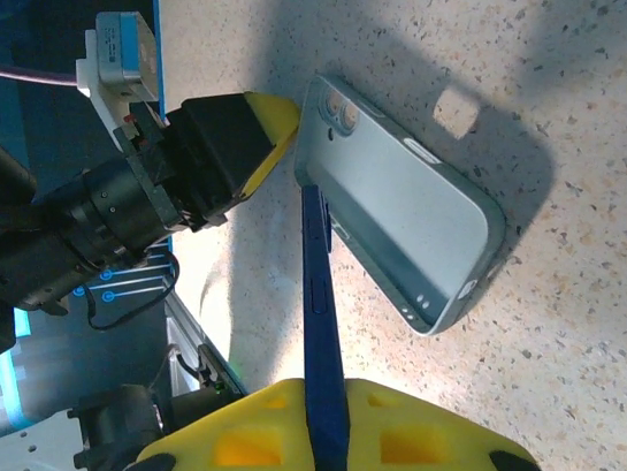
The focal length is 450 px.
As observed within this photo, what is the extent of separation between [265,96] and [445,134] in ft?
0.38

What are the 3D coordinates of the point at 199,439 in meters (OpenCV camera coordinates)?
(-0.017, 0.031, 0.068)

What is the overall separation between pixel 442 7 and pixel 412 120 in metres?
0.05

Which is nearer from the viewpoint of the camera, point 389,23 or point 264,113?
point 389,23

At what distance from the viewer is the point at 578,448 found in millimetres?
158

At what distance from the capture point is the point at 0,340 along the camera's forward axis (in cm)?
25.2

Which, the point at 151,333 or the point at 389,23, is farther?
the point at 151,333

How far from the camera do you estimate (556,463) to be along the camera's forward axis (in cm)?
16.6

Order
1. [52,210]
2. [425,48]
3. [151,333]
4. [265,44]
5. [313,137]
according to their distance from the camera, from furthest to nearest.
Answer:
[151,333] → [265,44] → [313,137] → [52,210] → [425,48]

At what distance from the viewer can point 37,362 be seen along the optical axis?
2.258 ft

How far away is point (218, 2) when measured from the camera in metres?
0.40

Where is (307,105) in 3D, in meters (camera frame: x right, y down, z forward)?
(-0.003, -0.080, 0.276)

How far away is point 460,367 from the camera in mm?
202

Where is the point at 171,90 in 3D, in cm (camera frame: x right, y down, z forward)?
(-17.8, -18.2, 56.8)

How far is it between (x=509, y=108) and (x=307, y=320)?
0.12 m

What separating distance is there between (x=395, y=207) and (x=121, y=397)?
34.5 cm

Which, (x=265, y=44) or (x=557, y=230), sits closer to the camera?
(x=557, y=230)

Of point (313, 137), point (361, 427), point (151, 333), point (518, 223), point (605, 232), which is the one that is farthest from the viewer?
point (151, 333)

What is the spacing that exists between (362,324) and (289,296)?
0.310ft

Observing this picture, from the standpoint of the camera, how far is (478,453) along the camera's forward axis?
62 millimetres

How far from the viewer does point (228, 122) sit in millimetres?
254

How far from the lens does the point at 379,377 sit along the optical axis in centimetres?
25.8

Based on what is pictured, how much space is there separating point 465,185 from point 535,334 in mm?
64
